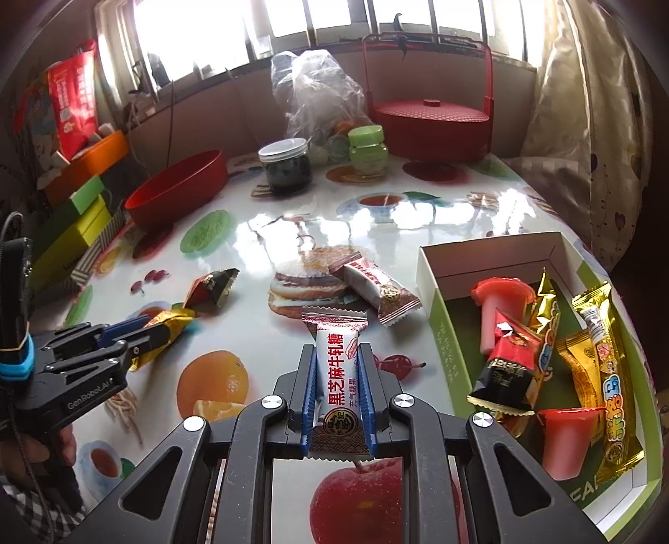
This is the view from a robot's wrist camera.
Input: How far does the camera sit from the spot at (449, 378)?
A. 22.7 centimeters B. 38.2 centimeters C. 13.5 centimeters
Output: C
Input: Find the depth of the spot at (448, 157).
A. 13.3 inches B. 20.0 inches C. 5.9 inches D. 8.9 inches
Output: A
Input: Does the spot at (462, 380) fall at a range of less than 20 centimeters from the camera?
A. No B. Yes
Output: B
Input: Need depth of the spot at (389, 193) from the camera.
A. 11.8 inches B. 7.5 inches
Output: A
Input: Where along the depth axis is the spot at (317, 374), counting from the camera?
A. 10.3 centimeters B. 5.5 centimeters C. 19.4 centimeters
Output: A
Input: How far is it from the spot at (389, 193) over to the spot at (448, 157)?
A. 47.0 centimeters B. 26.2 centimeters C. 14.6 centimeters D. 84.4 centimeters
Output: C
